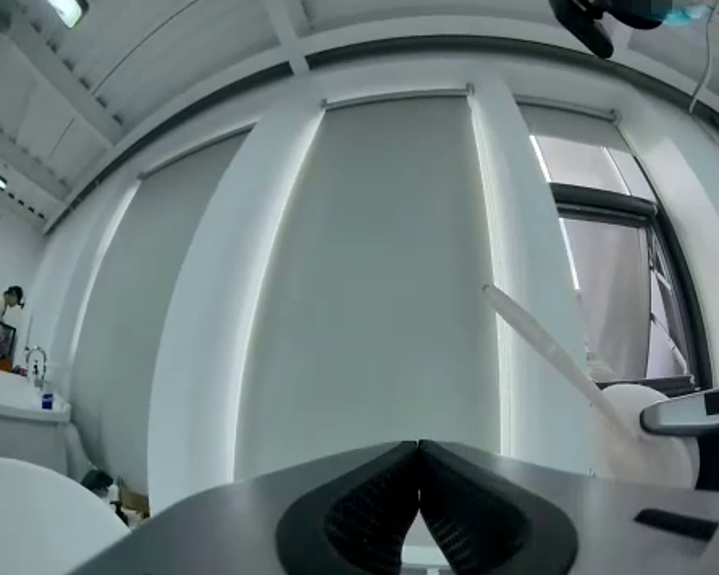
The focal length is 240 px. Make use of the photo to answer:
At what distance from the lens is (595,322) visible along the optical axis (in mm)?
757

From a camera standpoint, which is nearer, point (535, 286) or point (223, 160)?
point (535, 286)

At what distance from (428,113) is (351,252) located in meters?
0.925

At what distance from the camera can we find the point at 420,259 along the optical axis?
2.566 feet

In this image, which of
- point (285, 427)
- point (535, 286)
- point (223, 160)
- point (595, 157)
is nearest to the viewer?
point (535, 286)

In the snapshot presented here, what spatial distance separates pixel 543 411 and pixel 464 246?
0.564 m

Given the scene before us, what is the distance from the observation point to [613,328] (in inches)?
28.22

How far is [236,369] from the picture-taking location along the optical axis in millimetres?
755

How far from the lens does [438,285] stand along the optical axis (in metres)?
0.726

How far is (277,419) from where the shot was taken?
691mm

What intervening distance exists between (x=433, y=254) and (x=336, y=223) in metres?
0.393

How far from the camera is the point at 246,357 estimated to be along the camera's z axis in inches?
32.04

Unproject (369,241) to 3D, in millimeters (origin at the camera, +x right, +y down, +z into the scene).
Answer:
(32, -163, 870)

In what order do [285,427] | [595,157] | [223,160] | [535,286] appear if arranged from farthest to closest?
[223,160] → [595,157] → [285,427] → [535,286]

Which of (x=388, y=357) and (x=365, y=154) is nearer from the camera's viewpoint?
(x=388, y=357)

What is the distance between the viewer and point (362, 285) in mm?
801

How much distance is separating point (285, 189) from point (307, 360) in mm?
768

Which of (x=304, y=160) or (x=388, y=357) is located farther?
(x=304, y=160)

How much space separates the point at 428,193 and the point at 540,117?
993 mm

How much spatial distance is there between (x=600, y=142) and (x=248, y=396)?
2.082 m

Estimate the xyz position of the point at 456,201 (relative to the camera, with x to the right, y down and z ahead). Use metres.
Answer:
(0.346, -0.332, 0.846)

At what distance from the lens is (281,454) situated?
0.641 meters

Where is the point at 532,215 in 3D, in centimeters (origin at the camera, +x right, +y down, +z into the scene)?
(42.2, -19.8, 51.2)
